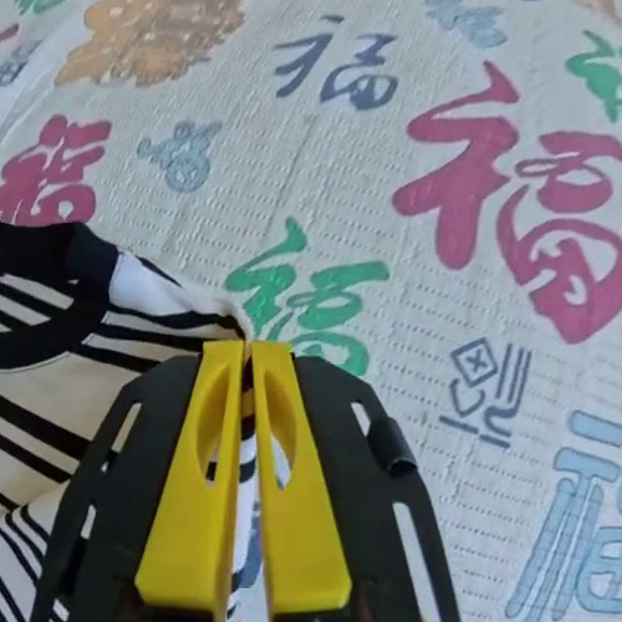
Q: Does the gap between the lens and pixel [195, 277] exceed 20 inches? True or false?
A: False
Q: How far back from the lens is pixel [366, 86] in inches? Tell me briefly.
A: The scene depth at pixel [366, 86] is 12.6 inches.
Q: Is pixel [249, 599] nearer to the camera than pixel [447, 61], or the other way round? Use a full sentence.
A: Of pixel [447, 61] and pixel [249, 599], the one in front from the camera's view is pixel [249, 599].
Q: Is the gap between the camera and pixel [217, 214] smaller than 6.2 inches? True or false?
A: False
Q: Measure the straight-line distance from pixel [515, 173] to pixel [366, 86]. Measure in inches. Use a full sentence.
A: The segment joining pixel [515, 173] and pixel [366, 86] has a length of 5.4 inches.
